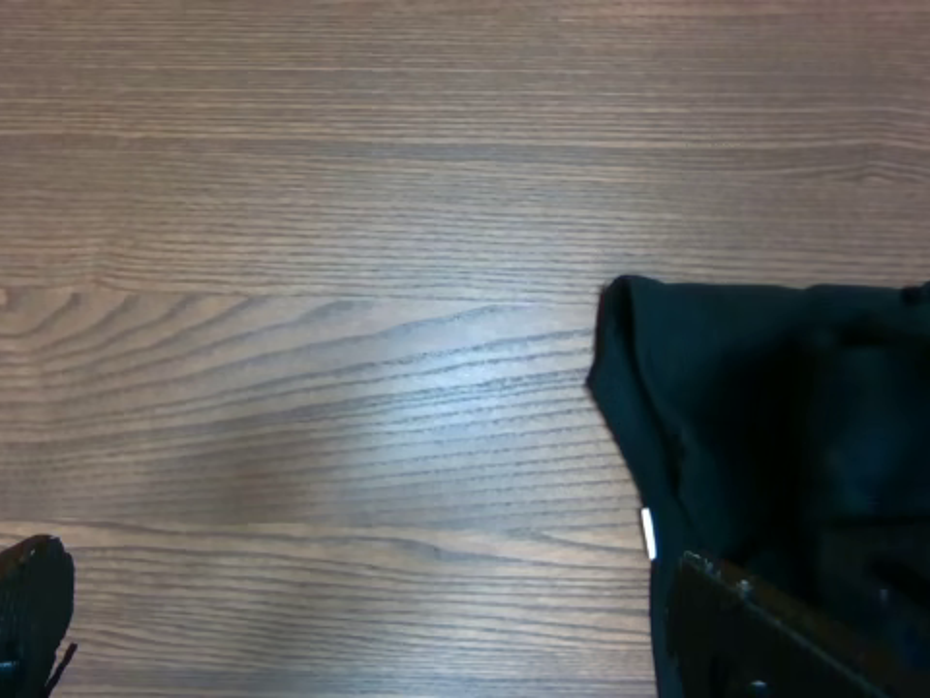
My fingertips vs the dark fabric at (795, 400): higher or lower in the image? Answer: lower
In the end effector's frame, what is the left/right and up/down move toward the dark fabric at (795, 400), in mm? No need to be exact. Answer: 221 to the right, then 96 down
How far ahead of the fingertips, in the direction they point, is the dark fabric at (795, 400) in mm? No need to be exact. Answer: 214
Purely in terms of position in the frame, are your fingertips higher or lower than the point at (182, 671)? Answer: higher
